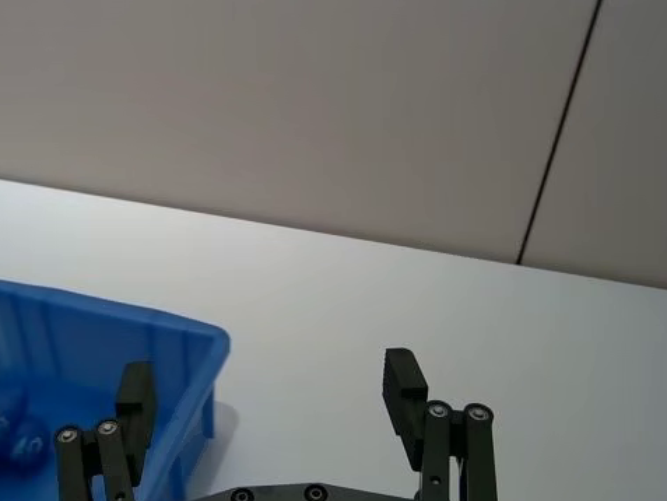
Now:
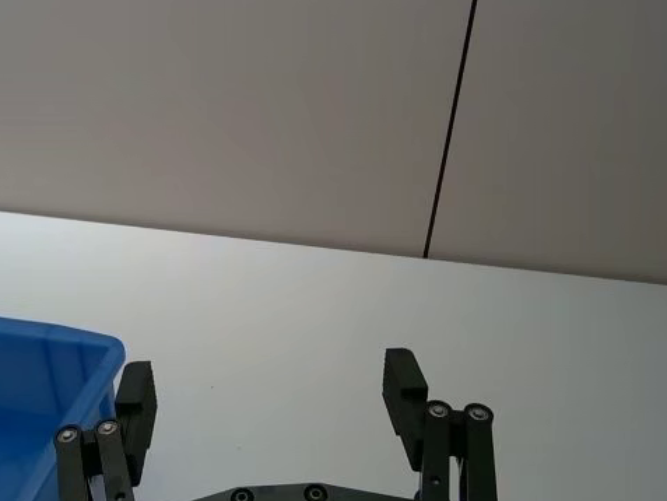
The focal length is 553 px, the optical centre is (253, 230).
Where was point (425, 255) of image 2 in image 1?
[517, 260]
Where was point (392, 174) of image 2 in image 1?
[491, 175]
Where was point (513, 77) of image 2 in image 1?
[638, 78]
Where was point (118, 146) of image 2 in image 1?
[206, 133]
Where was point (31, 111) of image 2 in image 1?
[123, 95]
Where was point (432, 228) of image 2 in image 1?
[529, 234]
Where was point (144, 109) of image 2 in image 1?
[237, 98]
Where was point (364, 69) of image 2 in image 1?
[472, 64]
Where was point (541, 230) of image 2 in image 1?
[652, 243]
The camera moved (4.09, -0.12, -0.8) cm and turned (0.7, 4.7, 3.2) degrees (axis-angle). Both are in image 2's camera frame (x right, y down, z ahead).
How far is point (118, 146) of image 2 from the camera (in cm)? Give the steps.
Same point in image 1: (206, 133)
Lens distortion: small
With the camera's turn undone = (206, 133) rotated by (-0.7, -4.7, -3.2) degrees = (155, 143)
Shift in x = 155 - 118 = 37 px
Pixels from centre = 155 - 253 = -98 px
Depth = (focal length * move right - pixels from centre * move ahead) / shift = (553 * 4.09 - (-98) * (-0.8)) / 37 = (2261.77 - 78.4) / 37 = 2183.37 / 37 = 59.0 cm
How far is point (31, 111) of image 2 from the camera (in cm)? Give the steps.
Same point in image 1: (123, 95)
Lens distortion: small
With the camera's turn undone = (123, 95) rotated by (-0.7, -4.7, -3.2) degrees = (67, 108)
Shift in x = 67 - 31 = 36 px
Pixels from centre = 67 - 253 = -186 px
Depth = (focal length * move right - pixels from centre * move ahead) / shift = (553 * 4.09 - (-186) * (-0.8)) / 36 = (2261.77 - 148.8) / 36 = 2112.97 / 36 = 58.7 cm
